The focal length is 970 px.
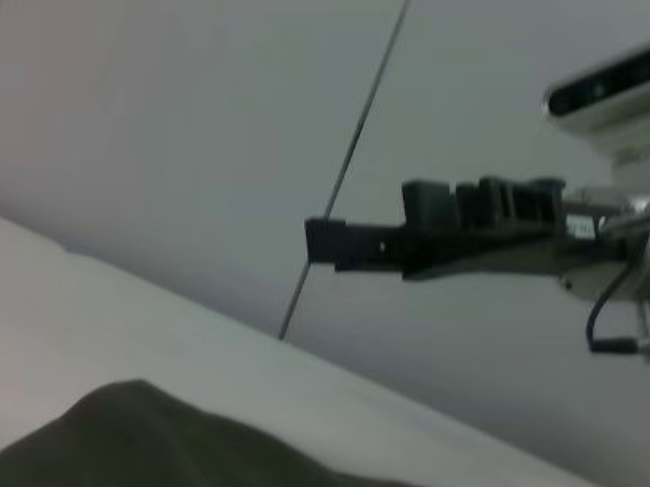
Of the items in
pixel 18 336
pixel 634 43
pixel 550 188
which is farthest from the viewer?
pixel 634 43

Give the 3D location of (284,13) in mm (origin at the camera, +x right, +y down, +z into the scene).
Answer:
(-38, -213, 889)

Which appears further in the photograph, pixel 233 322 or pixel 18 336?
pixel 233 322

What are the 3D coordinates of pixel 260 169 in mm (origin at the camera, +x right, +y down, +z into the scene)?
(-60, -69, 899)

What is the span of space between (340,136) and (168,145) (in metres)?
0.169

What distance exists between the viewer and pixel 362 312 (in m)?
0.875

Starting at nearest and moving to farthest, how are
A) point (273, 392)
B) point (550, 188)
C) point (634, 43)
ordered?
point (550, 188) → point (273, 392) → point (634, 43)

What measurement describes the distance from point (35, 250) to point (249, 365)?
235 mm

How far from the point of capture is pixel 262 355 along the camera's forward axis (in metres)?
0.779

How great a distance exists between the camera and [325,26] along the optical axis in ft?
2.884

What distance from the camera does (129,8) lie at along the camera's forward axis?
92.8 centimetres

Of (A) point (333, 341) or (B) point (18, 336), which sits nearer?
(B) point (18, 336)

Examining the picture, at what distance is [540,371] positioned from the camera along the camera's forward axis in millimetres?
833

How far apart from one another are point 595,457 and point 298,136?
0.377m

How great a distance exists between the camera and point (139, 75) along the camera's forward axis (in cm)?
92.8

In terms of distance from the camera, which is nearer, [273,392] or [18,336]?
[18,336]

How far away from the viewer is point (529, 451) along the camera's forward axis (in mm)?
832

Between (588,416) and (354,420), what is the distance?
236mm

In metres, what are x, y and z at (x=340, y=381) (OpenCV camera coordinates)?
(0.012, 0.112, 0.794)

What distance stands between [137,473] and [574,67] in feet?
1.883

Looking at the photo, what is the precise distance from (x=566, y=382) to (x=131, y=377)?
1.285ft

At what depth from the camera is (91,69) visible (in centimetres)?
94.0

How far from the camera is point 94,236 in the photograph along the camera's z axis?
0.943m
